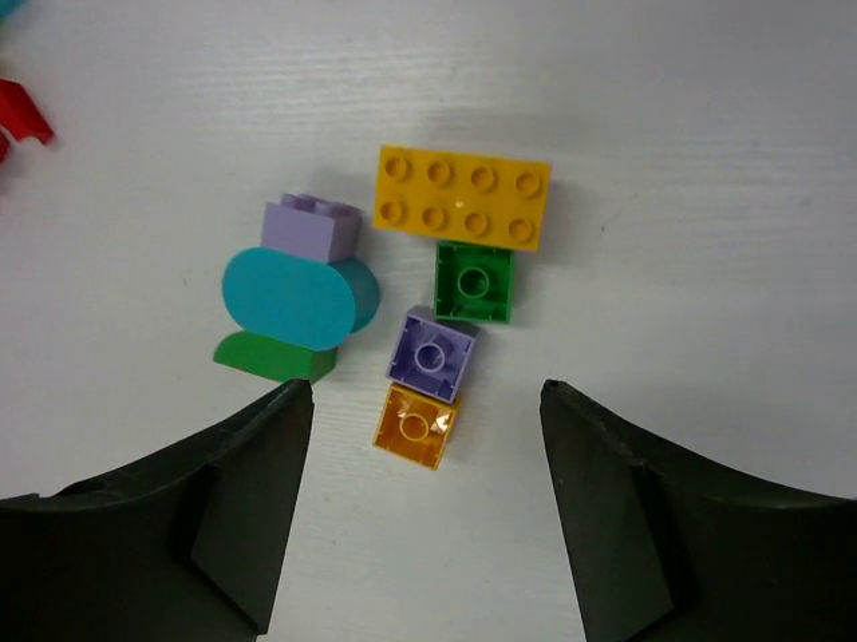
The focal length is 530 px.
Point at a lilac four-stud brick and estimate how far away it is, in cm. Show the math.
Position in the image: (304, 226)
Opposite edges: (265, 216), (356, 239)
Size in the image = √((356 - 265)² + (239 - 216)²) = 94 px
Real size ≈ 4.0 cm
Distance = focal length · real size / size in the image = 530 · 4.0 / 94 = 22.6 cm
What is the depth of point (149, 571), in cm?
6.7
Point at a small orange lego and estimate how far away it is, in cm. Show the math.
Position in the image: (415, 427)
Opposite edges: (381, 414), (449, 434)
Size in the image = √((449 - 381)² + (434 - 414)²) = 71 px
Real size ≈ 3.2 cm
Distance = focal length · real size / size in the image = 530 · 3.2 / 71 = 23.9 cm
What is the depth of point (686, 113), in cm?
20.4
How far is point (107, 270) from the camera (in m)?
0.28
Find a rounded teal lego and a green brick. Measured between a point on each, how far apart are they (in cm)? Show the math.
Rounded teal lego: at (284, 297), depth ≈ 22.5 cm
Green brick: at (474, 274), depth ≈ 21.9 cm
Offset across the image ≈ 8.1 cm
Depth offset = 22.5 - 21.9 = 0.6 cm
Total distance = √(offset across the image² + depth offset²) = √(8.1² + 0.6²) = 8.1 cm
